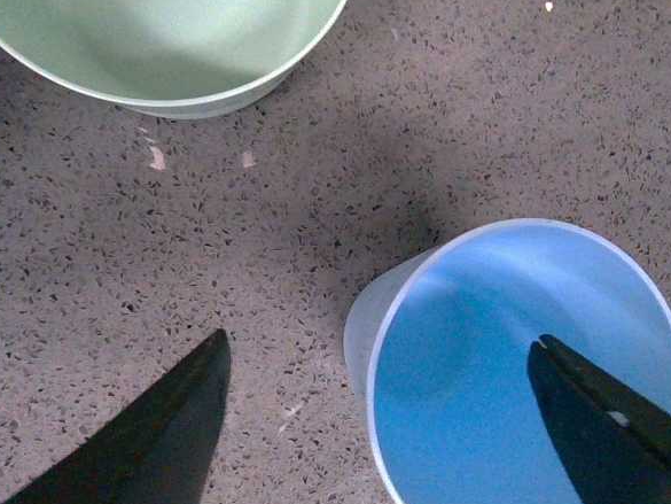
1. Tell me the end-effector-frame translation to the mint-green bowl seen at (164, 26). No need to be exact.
Left 7cm; up 6cm; forward 11cm.
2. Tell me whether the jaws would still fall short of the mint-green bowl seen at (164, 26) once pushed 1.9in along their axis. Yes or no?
Yes.
